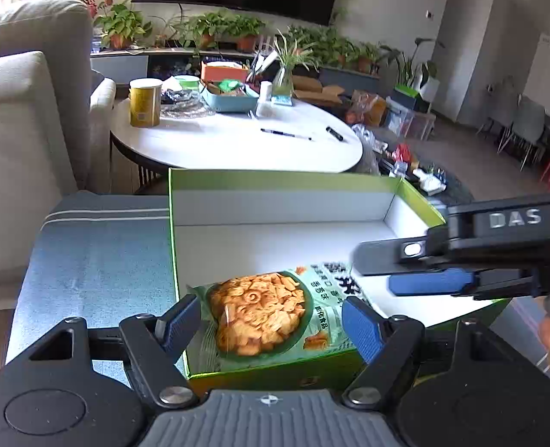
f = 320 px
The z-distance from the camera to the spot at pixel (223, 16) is 192.9 centimeters.
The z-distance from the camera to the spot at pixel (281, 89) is 111.5 centimeters.
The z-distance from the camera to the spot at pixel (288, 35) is 226.2 centimeters.
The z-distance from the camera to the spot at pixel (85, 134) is 45.3 centimeters.
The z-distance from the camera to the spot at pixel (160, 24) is 184.5 centimeters.
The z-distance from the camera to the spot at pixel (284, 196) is 33.6 centimeters.
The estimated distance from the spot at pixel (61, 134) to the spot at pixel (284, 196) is 31.3 centimeters.
